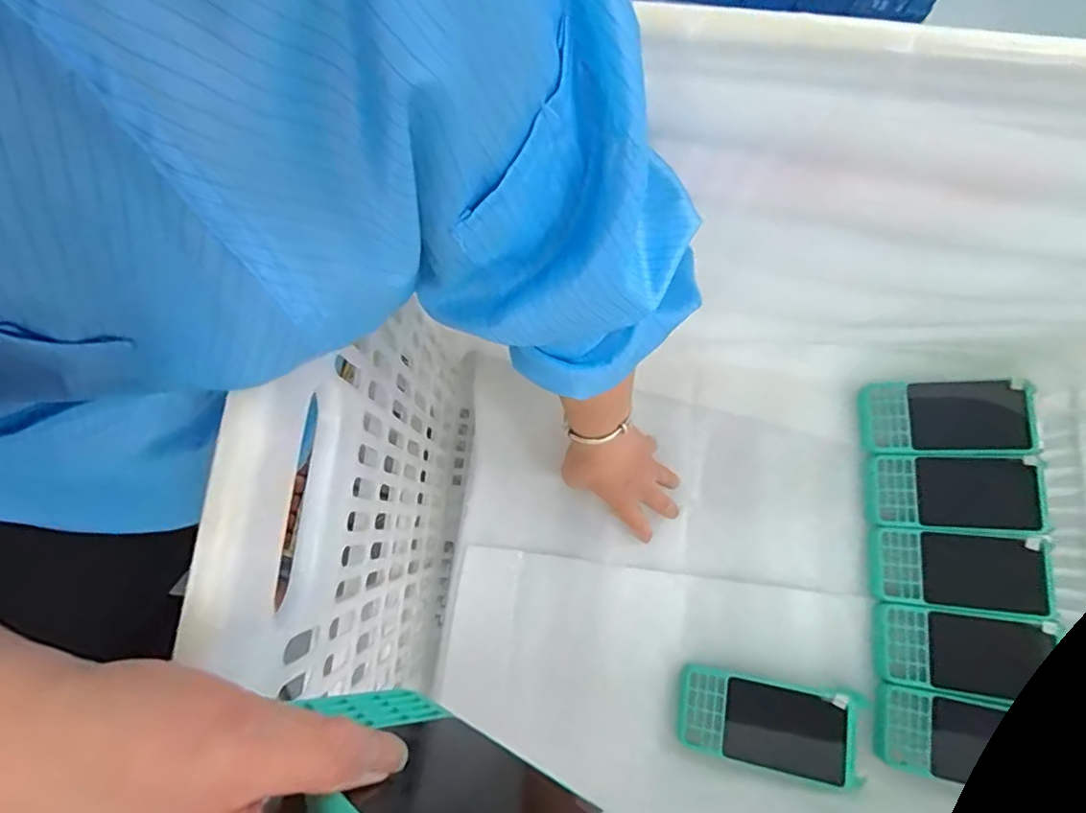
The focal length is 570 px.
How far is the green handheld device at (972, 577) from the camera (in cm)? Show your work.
Opposite edges: (868, 566), (1052, 581)
Real span ≈ 18.0 cm
Apparent span = √((1052 − 868)² + (581 − 566)²) = 185 px
Depth = focal length × real span / apparent span = 570 × 18.0 / 185 = 55.5 cm
